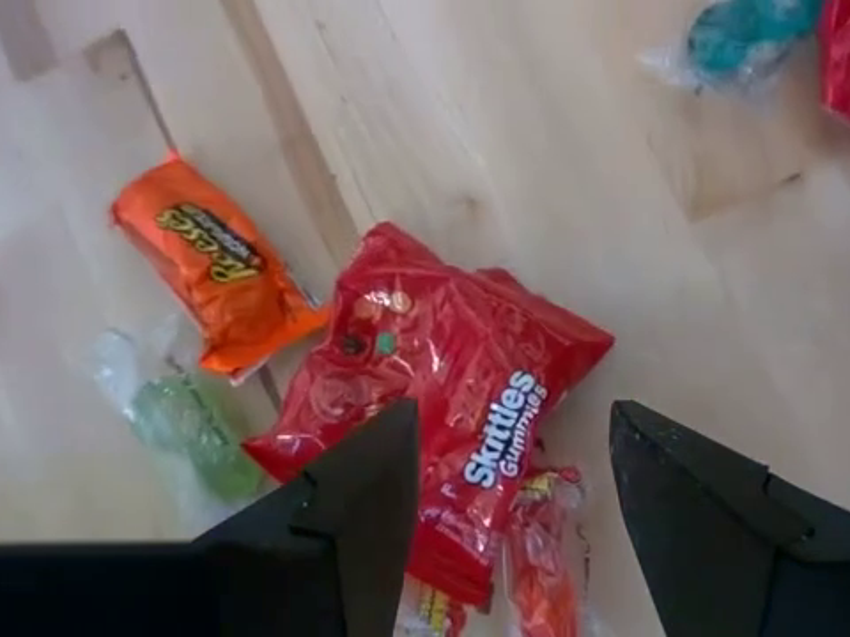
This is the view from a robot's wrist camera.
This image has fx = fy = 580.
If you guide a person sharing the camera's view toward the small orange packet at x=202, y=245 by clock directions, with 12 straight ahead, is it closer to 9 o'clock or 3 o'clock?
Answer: 9 o'clock
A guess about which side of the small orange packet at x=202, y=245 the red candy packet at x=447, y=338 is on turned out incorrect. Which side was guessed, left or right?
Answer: left
